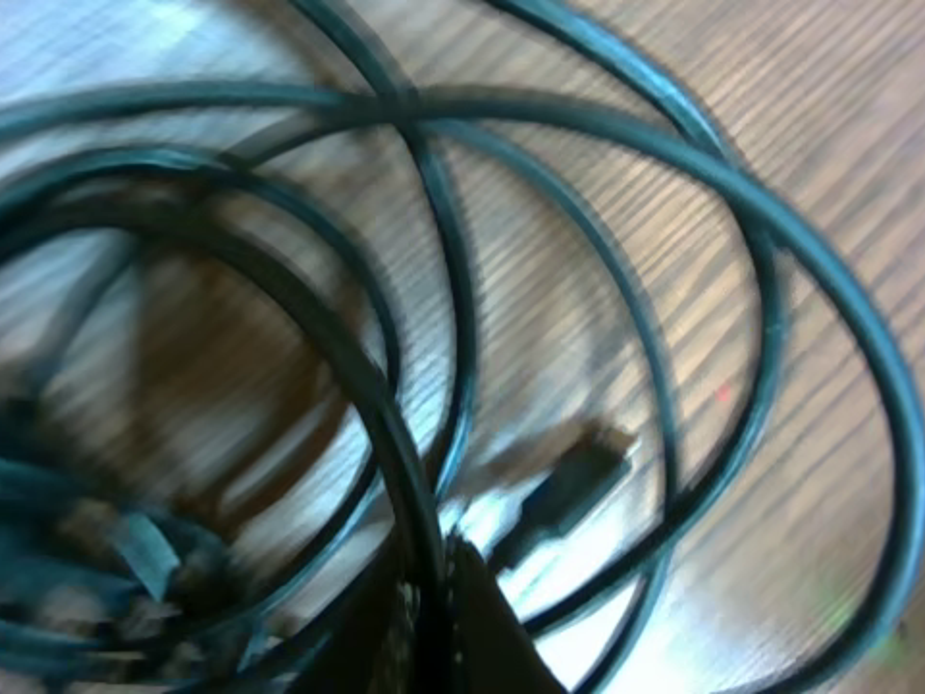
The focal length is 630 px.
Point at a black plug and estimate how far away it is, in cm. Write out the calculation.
Pixel: (594, 463)
Edge pixels: (541, 485), (580, 522)
Apparent size = sqrt((580 - 541)**2 + (522 - 485)**2) = 54 px
Physical size ~ 1.2 cm
Distance from the camera = focal length * physical size / apparent size = 630 * 1.2 / 54 = 14.0 cm
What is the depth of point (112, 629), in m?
0.114
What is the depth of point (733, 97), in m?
0.127
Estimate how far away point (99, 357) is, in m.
0.104
